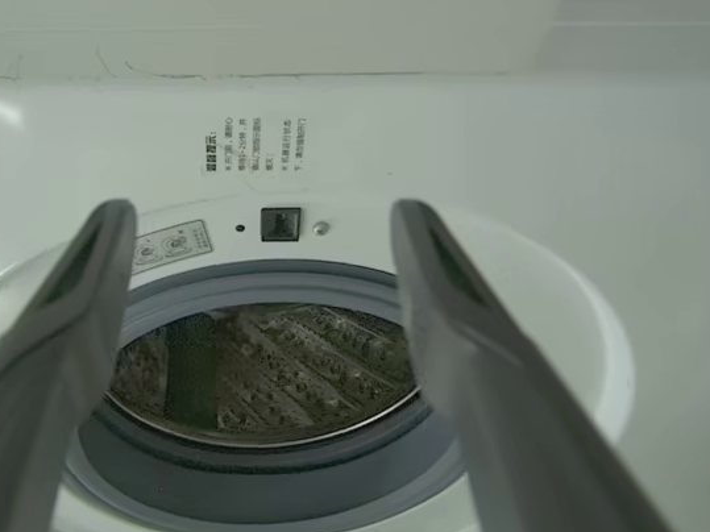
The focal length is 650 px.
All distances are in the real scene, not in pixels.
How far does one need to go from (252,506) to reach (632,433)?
0.322m

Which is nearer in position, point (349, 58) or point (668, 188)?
point (349, 58)

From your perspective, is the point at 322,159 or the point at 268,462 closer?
the point at 322,159

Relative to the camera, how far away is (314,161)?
1.017 feet

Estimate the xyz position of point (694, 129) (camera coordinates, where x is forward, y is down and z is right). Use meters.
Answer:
(0.336, -0.067, 0.164)

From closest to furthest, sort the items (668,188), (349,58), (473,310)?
(473,310)
(349,58)
(668,188)

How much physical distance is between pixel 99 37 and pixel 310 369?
0.620 m

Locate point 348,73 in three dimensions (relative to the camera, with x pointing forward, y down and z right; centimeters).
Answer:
(28.6, -8.6, -0.3)

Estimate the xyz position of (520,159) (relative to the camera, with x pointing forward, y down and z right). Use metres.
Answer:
(0.330, -0.053, 0.080)

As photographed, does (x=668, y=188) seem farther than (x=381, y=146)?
Yes

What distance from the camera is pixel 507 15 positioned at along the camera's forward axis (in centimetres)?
35.0

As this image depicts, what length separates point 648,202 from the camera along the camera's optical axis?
36.5 centimetres

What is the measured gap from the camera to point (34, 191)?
296 millimetres

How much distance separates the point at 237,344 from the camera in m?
0.876

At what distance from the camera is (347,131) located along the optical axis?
30.2cm

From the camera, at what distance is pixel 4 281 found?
336mm

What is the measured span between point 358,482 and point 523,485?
1.899ft

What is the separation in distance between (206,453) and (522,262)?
0.382 meters

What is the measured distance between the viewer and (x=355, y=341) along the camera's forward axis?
2.871ft

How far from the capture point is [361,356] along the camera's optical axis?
2.832ft

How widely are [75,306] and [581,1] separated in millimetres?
367

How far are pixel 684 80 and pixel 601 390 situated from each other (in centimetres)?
26.4

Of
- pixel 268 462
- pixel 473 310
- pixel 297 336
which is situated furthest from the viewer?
pixel 297 336
